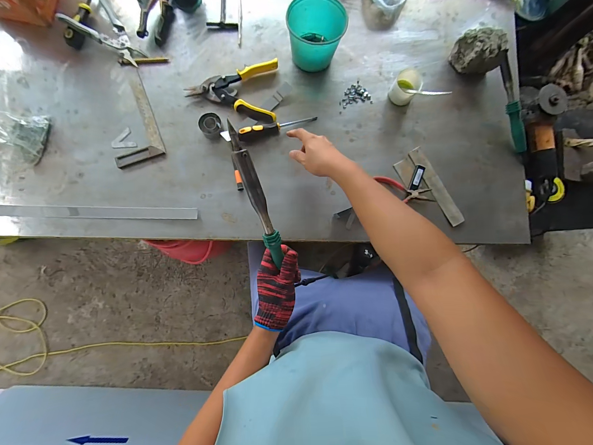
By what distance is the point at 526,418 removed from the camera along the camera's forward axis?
19.7cm

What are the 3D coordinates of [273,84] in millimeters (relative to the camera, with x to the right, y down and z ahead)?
(-59, -354, 649)

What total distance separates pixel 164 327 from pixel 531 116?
5.685 feet

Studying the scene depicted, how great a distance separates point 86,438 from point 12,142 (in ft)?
3.598

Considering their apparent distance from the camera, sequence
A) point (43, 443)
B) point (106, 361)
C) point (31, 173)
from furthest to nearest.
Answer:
point (106, 361)
point (43, 443)
point (31, 173)

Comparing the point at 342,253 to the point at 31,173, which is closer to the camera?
the point at 31,173

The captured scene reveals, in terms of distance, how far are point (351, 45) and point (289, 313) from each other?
679 millimetres

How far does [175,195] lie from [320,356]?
47.8 centimetres

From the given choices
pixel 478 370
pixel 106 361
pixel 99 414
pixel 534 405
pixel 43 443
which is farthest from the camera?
pixel 106 361

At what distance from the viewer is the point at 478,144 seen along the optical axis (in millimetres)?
661

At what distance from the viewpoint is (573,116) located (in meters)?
0.899

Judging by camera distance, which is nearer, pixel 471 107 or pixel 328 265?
pixel 471 107

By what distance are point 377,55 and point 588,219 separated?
95.9 cm

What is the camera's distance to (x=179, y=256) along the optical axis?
867mm

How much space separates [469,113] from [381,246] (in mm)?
527

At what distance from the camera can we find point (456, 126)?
0.659m

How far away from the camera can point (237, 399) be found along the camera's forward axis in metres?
0.326

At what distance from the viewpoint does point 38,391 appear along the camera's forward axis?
1.165 m

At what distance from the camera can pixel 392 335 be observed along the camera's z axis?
1.706 ft

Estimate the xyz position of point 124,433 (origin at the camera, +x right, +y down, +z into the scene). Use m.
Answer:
(-0.680, 0.835, 1.002)

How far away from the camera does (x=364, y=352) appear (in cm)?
39.0

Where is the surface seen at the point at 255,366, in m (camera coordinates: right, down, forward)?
(-0.064, 0.229, 0.402)
